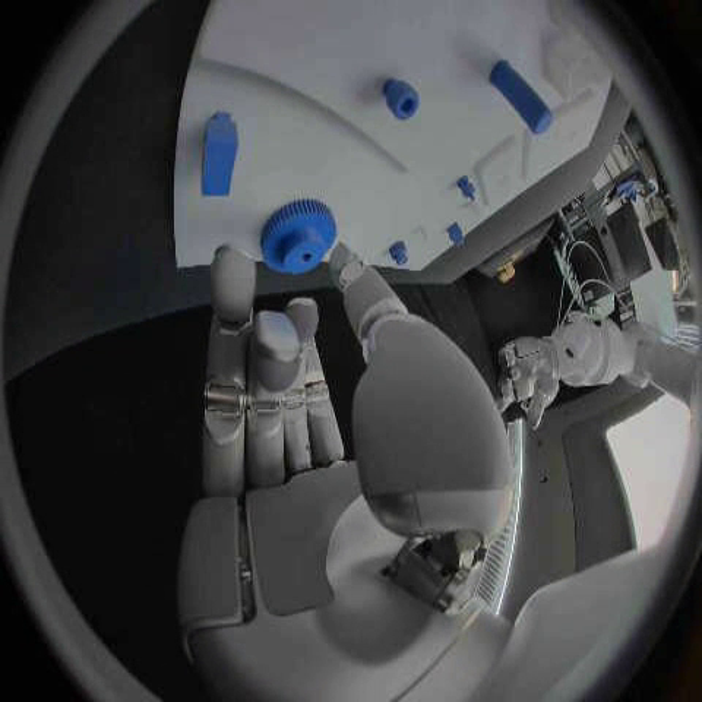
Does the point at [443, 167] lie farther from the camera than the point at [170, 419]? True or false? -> False
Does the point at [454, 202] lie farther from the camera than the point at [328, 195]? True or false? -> True
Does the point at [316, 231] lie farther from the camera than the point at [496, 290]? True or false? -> False
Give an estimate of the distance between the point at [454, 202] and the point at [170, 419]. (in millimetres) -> Around 590 mm
